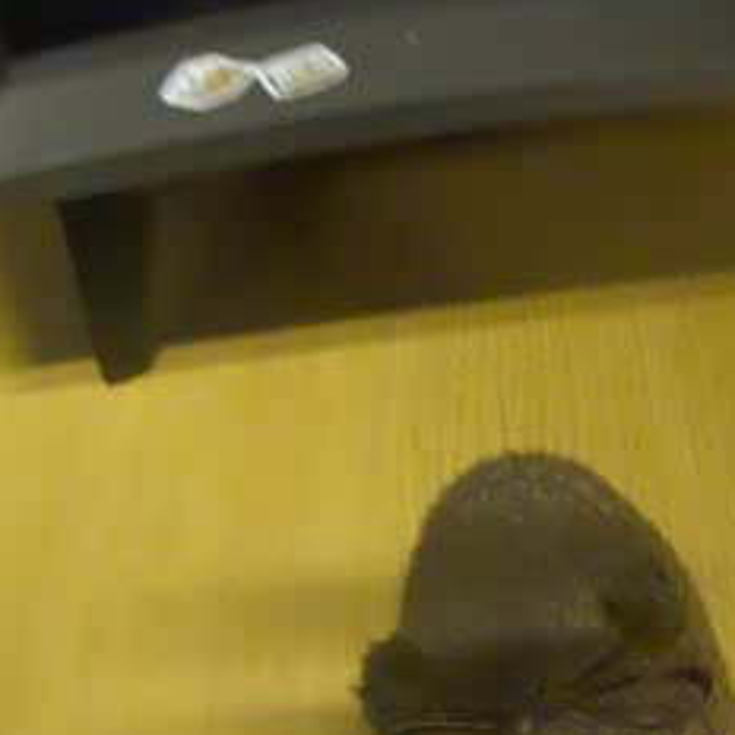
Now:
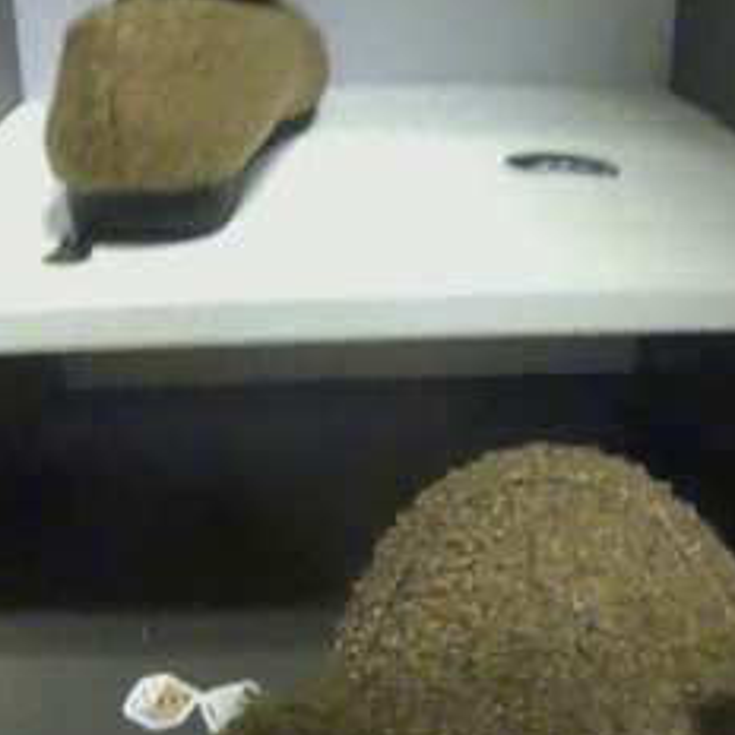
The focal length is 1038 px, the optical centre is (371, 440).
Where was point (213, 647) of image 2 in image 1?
[270, 27]
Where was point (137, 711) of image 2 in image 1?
[179, 95]
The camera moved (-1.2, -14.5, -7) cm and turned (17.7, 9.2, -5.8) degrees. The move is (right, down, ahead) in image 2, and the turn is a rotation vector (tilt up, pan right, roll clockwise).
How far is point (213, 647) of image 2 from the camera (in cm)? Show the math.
Match in image 1: (270, 27)
Lens distortion: too large to triangulate
Depth ≈ 41.1 cm
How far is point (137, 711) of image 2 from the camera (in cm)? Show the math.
Match in image 1: (179, 95)
Lens distortion: too large to triangulate
Depth ≈ 38.0 cm
